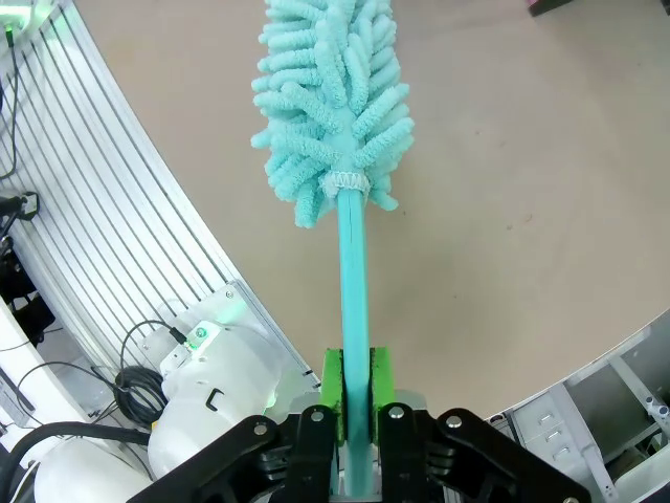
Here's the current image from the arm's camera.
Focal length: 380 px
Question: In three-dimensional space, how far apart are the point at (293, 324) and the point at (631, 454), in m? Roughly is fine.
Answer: I get 2.06 m.

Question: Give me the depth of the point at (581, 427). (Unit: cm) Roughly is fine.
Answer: Estimated at 112 cm.

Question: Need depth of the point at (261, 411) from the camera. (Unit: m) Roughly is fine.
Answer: The camera is 0.52 m from the point at (261, 411).

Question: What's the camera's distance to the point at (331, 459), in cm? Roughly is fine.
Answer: Roughly 9 cm from the viewpoint.

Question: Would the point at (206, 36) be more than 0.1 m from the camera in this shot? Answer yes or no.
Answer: yes

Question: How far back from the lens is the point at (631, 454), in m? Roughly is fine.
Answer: It's about 1.32 m away.

